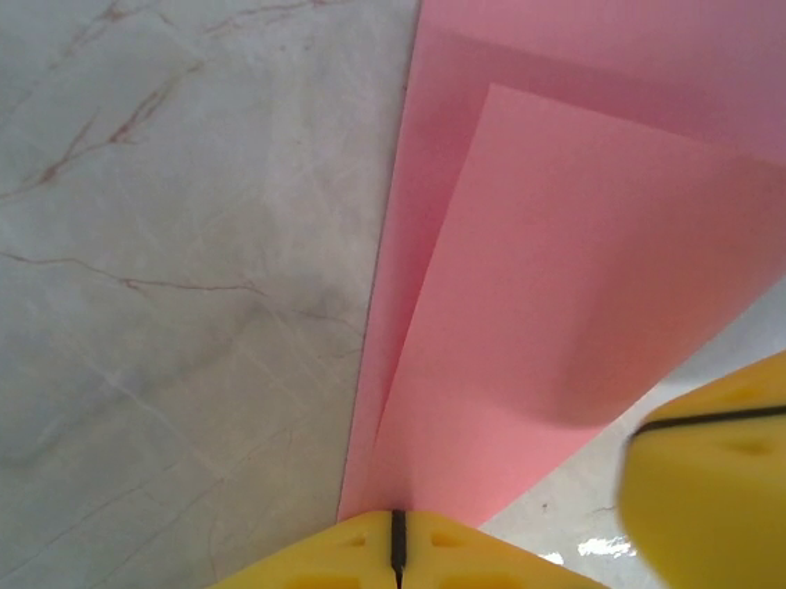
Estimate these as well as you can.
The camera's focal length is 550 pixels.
In the photo, the pink paper sheet at column 645, row 75 is found to the right of the gripper.
The up/down offset of the pink paper sheet at column 645, row 75 from the tool axis, in the gripper's own frame, is 7.2 centimetres up.
Only counting the approach direction, the pink paper sheet at column 645, row 75 is forward of the fingertip plane by 2.5 centimetres.
